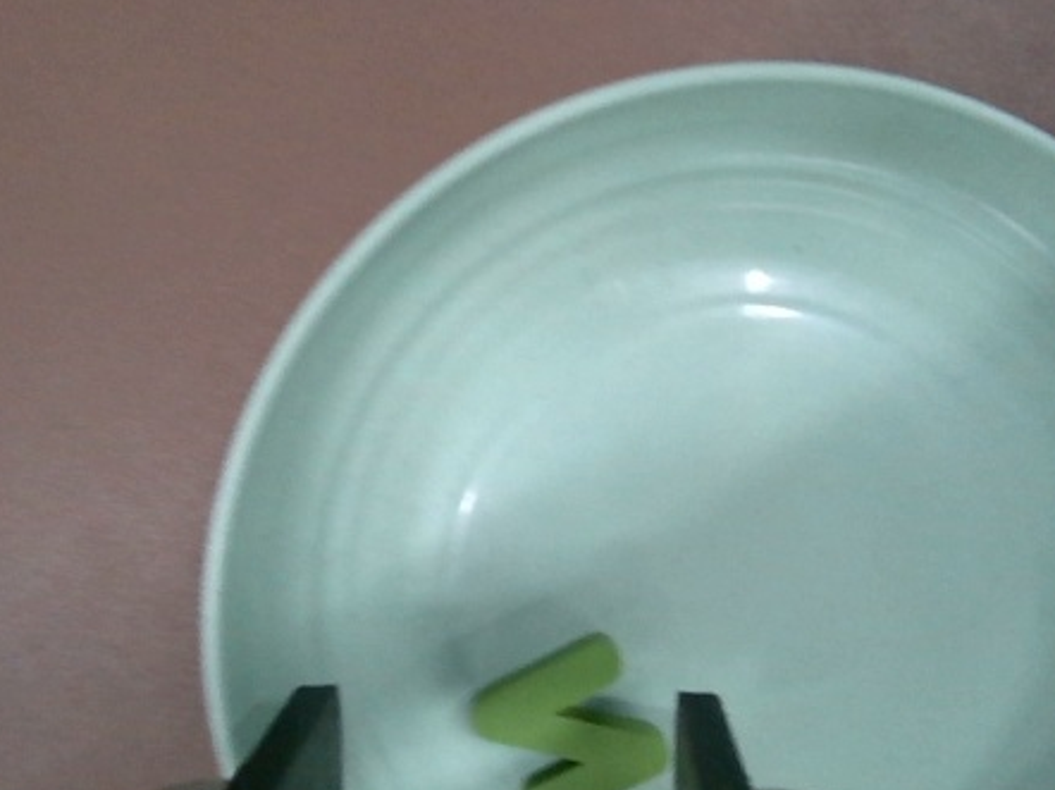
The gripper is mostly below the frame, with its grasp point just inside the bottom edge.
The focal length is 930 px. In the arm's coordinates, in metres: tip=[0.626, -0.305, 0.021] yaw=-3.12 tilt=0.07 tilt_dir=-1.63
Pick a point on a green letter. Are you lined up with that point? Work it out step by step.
Green letter: at (569, 731)
Spot straight below the gripper: (509, 731)
Offset right in the picture ~ 0.011 m
Offset up in the picture ~ 0.000 m
Picture right, in the arm's axes = (cos(yaw), sin(yaw)) = (cos(-3.12), sin(-3.12)) = (-1.000, -0.022)
Picture up, in the arm's axes = (-sin(yaw), cos(yaw)) = (0.022, -1.000)
Move = offset right * picture right + offset up * picture up = 0.011 * (-1.000, -0.022) + 0.000 * (0.022, -1.000) = (-0.011, 0.000) m
Target = tip + move = (0.626, -0.305) + (-0.011, 0.000) = (0.615, -0.305) m
Length of the move = sqrt((-0.011)**2 + 0.000**2) = 0.011 m
Lined up (within 0.02 m)? 0.011 < 0.02, so yes
